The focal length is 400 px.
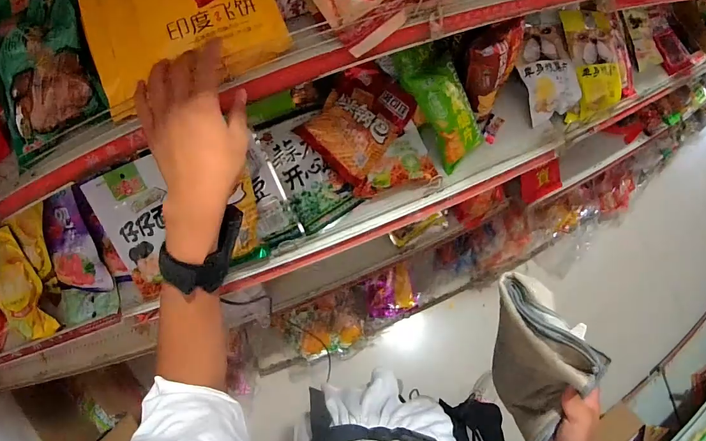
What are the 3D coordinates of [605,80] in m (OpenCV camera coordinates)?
(0.534, -0.274, 0.661)

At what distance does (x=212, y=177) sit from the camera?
289 mm

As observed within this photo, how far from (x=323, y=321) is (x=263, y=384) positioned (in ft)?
1.259

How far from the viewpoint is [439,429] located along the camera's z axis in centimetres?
45.9

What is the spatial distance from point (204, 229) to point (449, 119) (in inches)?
17.56

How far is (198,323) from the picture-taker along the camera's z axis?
315mm

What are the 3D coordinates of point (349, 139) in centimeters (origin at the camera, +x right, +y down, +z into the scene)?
(-0.5, -13.0, 62.2)

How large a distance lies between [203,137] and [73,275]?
0.456 meters

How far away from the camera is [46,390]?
1.039 meters

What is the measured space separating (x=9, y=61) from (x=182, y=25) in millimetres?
220

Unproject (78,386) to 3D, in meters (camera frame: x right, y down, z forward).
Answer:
(-0.961, 0.634, 1.068)

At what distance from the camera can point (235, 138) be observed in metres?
0.309

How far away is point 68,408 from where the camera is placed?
110.3 centimetres

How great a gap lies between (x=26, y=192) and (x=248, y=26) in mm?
307

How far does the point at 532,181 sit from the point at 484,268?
41.8 centimetres

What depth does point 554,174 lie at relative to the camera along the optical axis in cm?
94.2

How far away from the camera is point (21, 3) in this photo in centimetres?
29.6

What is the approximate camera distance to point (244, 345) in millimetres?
1242
